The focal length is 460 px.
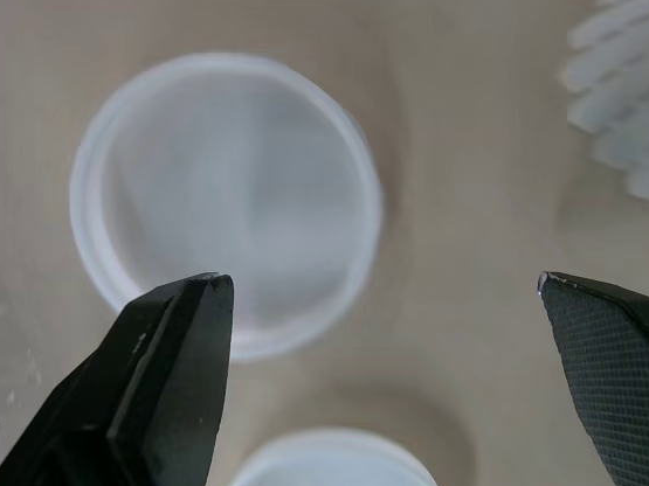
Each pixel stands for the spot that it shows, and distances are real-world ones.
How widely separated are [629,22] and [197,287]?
11.4 centimetres

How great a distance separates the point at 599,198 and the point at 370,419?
8.6 centimetres

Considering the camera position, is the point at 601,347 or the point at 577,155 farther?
the point at 577,155

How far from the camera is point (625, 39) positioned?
105mm

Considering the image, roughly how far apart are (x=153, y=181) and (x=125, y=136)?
12mm

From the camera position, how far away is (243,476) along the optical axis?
0.13 meters

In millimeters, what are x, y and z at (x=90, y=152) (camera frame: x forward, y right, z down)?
(114, -57, -22)

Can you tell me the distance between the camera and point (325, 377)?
128 mm

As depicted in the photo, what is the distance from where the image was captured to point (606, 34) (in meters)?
0.11

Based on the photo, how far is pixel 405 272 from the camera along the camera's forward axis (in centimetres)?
12.0

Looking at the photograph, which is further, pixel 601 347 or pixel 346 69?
pixel 346 69

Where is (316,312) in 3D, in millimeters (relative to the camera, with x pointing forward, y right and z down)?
(123, -2, 18)

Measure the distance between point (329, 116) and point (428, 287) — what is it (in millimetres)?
51

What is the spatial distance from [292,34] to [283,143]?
0.03 meters

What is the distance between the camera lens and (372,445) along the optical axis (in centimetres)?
13.2

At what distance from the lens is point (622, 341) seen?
7.2 cm

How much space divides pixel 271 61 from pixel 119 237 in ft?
0.19

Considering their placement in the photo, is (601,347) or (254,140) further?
(254,140)

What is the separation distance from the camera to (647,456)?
0.07 metres

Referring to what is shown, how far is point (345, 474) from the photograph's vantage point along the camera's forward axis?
5.26 inches

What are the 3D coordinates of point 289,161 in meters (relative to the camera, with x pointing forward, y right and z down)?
(0.114, -0.009, -0.020)
